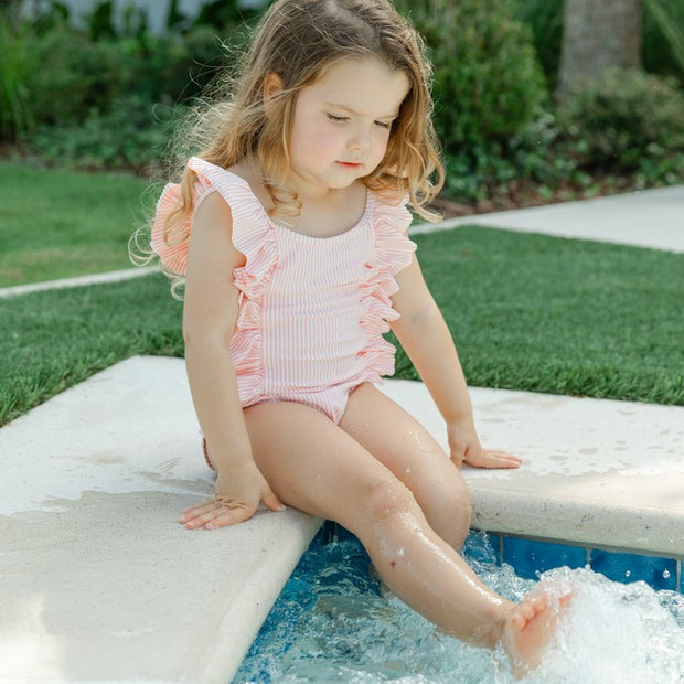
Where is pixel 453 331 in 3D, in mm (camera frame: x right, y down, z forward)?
(402, -38, 4121)

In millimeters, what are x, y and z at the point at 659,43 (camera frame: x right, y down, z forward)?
(2925, -2752, 10586)

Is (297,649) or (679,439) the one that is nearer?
(297,649)

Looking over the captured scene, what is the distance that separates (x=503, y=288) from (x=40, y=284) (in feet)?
6.52

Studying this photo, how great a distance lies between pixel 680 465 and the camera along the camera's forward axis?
2.74 metres

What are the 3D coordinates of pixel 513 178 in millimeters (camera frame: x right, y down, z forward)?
(1172, -1119, 7844)

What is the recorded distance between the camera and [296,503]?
2.41 metres

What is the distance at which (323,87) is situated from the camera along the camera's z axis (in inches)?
92.7

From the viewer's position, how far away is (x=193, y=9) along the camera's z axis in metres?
12.0

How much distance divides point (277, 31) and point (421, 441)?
0.94 meters

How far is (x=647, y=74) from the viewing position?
405 inches

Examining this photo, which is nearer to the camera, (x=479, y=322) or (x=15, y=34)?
(x=479, y=322)

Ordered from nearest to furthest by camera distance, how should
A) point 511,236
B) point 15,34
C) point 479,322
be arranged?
point 479,322 < point 511,236 < point 15,34

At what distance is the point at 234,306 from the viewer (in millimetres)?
2408

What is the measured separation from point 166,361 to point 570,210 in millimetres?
4178

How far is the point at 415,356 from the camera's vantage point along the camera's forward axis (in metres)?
2.76

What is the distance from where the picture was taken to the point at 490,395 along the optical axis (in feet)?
11.1

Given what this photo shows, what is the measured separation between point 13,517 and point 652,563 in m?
1.37

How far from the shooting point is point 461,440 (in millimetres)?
2717

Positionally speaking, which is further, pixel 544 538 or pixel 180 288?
pixel 180 288

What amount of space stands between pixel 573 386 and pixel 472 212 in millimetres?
3893

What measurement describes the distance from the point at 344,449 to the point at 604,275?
312 cm

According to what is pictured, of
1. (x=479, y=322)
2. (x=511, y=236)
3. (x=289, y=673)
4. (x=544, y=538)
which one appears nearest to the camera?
(x=289, y=673)
